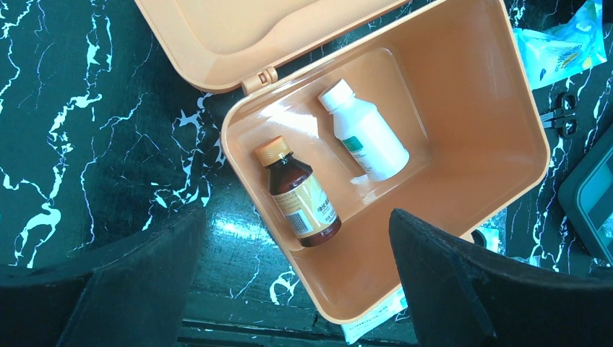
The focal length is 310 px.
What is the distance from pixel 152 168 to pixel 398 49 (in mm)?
264

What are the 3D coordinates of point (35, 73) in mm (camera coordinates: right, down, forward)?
(-207, -80, 240)

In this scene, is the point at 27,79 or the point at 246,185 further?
the point at 27,79

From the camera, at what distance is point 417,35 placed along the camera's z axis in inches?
11.17

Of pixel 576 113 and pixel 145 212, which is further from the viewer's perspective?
pixel 576 113

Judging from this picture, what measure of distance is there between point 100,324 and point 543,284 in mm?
95

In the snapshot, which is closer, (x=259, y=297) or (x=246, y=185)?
(x=246, y=185)

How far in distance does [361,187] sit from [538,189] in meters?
0.270

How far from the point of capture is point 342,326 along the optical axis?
13.07 inches

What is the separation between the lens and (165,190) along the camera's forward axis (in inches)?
10.91

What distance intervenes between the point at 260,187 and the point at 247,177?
0.62 inches

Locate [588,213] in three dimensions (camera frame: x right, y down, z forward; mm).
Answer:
(415, 53, 445)

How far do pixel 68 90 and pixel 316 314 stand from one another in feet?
1.028

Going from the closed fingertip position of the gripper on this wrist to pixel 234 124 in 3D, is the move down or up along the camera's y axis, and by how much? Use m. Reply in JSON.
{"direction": "up", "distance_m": 0.065}

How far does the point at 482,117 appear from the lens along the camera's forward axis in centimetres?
27.0

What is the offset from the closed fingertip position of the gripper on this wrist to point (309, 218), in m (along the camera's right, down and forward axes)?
(0.010, 0.019, 0.121)

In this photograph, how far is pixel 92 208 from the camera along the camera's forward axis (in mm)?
261

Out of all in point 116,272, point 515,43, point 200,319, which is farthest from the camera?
point 200,319

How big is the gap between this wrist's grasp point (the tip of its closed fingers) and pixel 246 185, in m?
0.039

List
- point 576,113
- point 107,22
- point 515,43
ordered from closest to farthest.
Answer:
1. point 515,43
2. point 107,22
3. point 576,113

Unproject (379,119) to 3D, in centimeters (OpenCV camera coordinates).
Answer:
(7.1, -5.1, 28.2)

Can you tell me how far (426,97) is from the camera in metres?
0.319

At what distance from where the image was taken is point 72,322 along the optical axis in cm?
6.3

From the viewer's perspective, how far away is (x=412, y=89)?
0.330 m

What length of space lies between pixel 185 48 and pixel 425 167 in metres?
0.277

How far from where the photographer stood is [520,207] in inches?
16.09

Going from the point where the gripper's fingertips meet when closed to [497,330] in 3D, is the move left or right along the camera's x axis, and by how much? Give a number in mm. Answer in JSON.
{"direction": "right", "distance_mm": 46}
